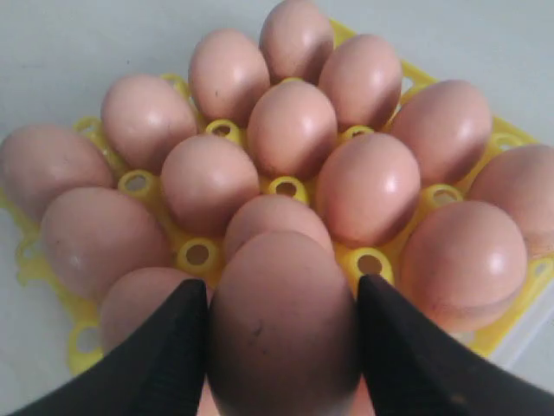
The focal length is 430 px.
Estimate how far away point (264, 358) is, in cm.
9.1
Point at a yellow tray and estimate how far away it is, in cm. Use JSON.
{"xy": [82, 341], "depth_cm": 15.5}
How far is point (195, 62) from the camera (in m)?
0.211
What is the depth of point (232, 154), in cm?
17.1
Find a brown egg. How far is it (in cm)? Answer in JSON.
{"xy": [282, 303], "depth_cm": 9.5}
